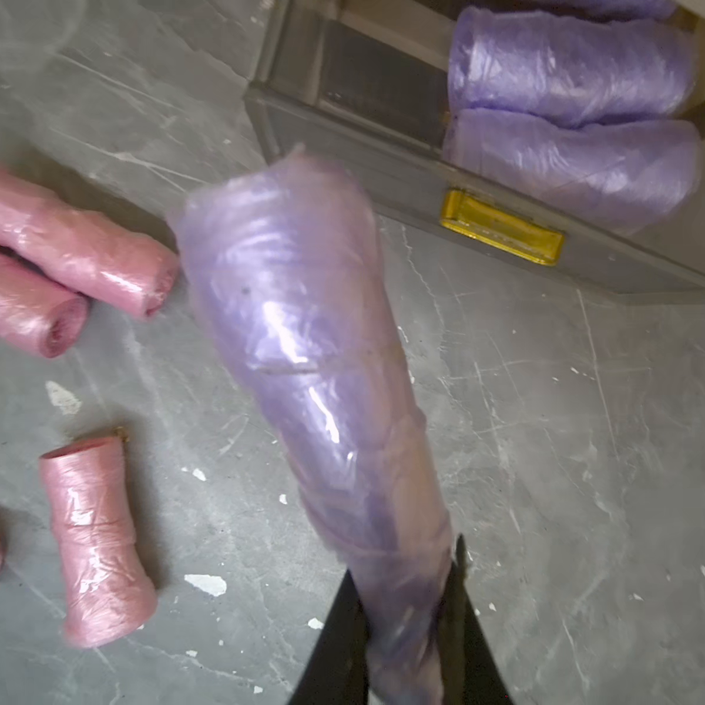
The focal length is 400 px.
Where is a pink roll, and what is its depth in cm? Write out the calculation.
Location: (105, 260)
Edges: (40, 267), (69, 206)
Span in pixels = √((69 − 40)² + (267 − 206)²) = 68 px
True span ≈ 3.4 cm
Distance from the camera = focal length × true span ÷ span in pixels = 400 × 3.4 ÷ 68 = 20.0 cm
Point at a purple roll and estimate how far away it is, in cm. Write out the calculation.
Location: (576, 71)
Edges: (449, 60), (694, 80)
Span in pixels = √((694 − 449)² + (80 − 60)²) = 246 px
True span ≈ 10.5 cm
Distance from the camera = focal length × true span ÷ span in pixels = 400 × 10.5 ÷ 246 = 17.1 cm
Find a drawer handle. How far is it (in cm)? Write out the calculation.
Location: (473, 218)
Edges: (443, 205), (560, 252)
Span in pixels = √((560 − 443)² + (252 − 205)²) = 126 px
True span ≈ 5.1 cm
Distance from the camera = focal length × true span ÷ span in pixels = 400 × 5.1 ÷ 126 = 16.2 cm
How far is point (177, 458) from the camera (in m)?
0.255
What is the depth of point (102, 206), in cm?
23.9
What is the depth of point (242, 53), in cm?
25.1
